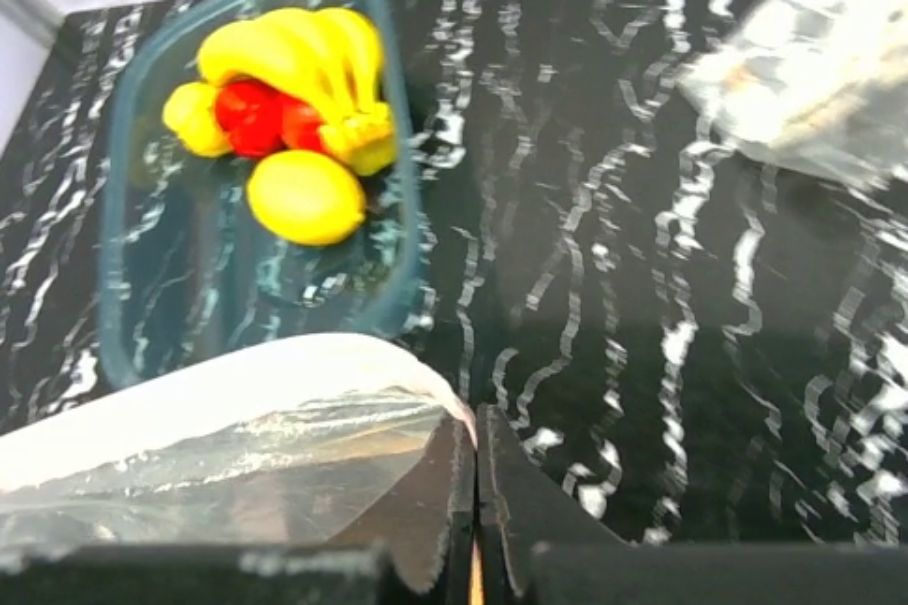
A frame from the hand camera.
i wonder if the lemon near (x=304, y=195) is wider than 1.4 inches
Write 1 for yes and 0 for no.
1
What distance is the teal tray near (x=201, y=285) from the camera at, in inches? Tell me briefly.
Maybe 23.7 inches.
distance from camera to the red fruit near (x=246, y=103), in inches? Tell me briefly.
22.5 inches, roughly.
